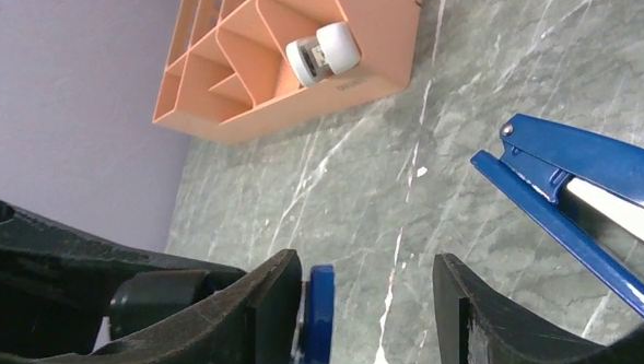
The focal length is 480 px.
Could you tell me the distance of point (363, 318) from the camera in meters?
0.309

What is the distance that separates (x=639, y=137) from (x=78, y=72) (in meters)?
0.693

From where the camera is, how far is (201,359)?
0.074 m

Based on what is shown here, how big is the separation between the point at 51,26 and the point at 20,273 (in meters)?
0.613

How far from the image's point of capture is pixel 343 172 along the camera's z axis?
1.220 feet

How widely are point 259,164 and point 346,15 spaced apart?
23.7 cm

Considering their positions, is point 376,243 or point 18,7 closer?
point 376,243

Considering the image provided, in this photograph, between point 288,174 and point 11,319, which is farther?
point 288,174

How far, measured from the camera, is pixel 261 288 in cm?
11.5

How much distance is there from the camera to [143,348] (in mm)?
80

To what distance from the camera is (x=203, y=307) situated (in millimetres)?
103

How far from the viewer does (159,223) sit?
73.1cm

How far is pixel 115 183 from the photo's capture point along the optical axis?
70.6 centimetres

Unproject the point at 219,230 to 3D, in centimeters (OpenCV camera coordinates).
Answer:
(-11.5, 5.6, 55.9)

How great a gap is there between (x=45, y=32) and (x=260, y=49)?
382mm

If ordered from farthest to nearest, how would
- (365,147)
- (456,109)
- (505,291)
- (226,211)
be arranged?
(226,211) > (365,147) > (456,109) > (505,291)

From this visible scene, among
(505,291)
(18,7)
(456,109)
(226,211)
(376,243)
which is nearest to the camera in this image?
(505,291)

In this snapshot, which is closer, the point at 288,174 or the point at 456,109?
the point at 456,109

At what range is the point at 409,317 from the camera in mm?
274

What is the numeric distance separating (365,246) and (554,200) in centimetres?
16.0

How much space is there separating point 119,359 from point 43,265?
10.4 centimetres

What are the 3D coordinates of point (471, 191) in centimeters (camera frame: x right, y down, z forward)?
(8.4, 0.5, 25.8)

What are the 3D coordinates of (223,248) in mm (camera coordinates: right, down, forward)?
(-105, 74, 533)
